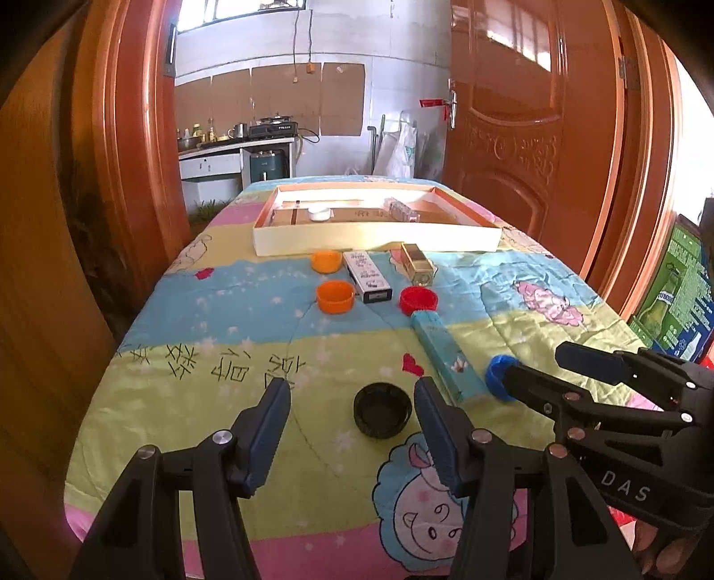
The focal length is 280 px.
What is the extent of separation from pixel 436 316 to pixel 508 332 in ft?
0.212

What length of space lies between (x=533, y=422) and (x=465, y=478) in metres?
0.106

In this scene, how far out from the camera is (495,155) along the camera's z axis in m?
0.736

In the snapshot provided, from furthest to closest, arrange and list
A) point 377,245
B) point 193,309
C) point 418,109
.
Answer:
point 418,109 → point 377,245 → point 193,309

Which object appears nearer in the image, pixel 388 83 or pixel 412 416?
pixel 412 416

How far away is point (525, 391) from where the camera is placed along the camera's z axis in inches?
4.51

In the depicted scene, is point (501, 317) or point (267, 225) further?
point (267, 225)

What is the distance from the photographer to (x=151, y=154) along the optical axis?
20.2 cm

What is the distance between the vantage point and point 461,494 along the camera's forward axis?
0.201 ft

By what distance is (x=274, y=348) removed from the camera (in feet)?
0.582

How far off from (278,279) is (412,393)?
16.0cm

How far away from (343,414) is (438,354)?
70mm

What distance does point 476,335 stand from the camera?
0.194 metres

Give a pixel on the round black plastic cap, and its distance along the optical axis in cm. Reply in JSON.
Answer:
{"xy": [383, 409], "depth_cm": 13.8}

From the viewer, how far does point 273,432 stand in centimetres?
9.0

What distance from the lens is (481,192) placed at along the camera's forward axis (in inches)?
34.23

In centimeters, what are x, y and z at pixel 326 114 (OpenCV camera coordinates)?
(-21.8, -155.1, 173.5)

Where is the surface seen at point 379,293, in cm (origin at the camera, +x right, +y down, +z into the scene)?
(2.1, -1.5, 22.3)
